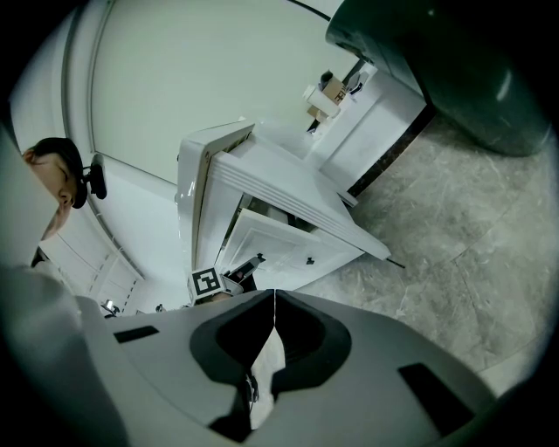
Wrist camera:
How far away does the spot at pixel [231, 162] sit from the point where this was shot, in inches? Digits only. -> 9.4
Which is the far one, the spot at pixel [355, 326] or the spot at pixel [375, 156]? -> spot at pixel [375, 156]
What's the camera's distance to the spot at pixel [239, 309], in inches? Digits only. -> 2.8
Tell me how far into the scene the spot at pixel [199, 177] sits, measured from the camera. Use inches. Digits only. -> 9.0
